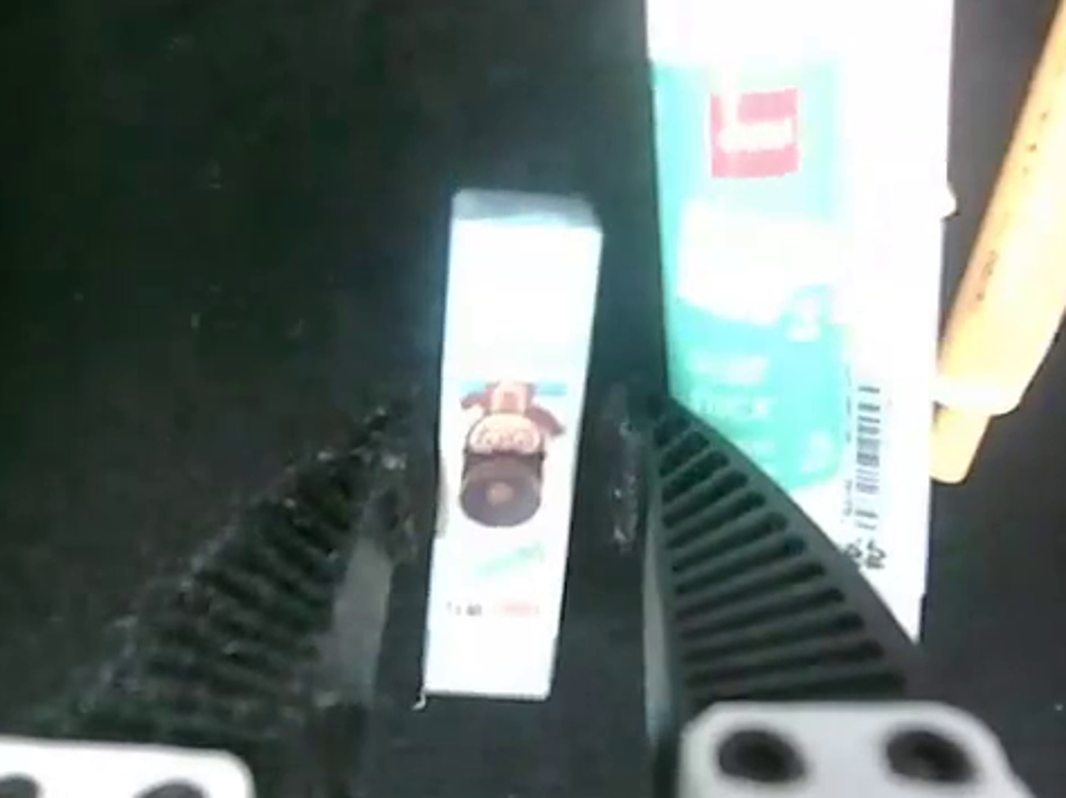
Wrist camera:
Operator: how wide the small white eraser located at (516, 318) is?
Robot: Around 16 mm across.
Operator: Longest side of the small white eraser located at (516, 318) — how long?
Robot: close to 65 mm
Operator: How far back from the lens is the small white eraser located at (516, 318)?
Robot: Roughly 112 mm from the viewpoint.
